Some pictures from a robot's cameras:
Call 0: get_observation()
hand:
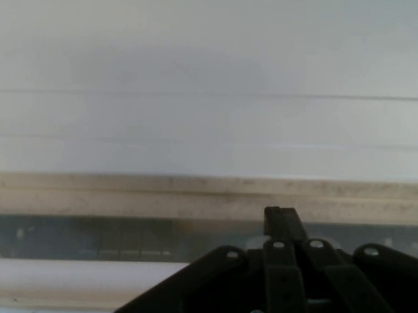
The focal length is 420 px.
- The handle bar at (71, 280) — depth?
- about 20.6 cm
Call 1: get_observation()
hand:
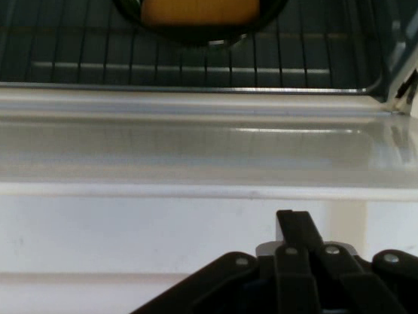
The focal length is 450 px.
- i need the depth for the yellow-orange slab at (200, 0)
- about 41.0 cm
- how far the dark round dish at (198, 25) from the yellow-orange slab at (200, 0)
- about 2.3 cm
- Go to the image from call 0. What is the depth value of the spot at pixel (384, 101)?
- about 25.0 cm
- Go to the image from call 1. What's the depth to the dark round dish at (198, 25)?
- about 40.9 cm
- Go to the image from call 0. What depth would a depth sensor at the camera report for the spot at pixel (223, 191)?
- about 23.1 cm
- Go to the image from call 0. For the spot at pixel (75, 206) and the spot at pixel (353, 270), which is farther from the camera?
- the spot at pixel (75, 206)
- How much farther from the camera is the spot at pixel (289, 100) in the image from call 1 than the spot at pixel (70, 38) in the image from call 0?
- 12.8 cm
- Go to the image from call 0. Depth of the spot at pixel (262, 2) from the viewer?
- about 29.5 cm
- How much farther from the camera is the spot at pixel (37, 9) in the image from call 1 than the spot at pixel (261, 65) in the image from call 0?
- 18.6 cm
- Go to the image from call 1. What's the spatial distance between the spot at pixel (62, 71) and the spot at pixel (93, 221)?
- about 14.0 cm
